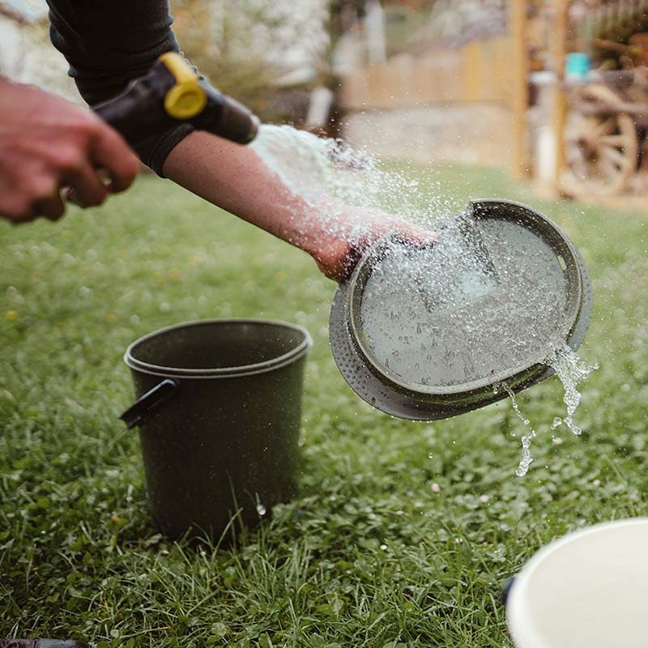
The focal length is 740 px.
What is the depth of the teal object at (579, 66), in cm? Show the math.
Endpoints: (577, 52), (577, 80)
Actual span ≈ 27.9 cm
Apparent span = 80 - 52 = 28 px
Distance from the camera = focal length * actual span / apparent span = 740 * 27.9 / 28 = 737.4 cm
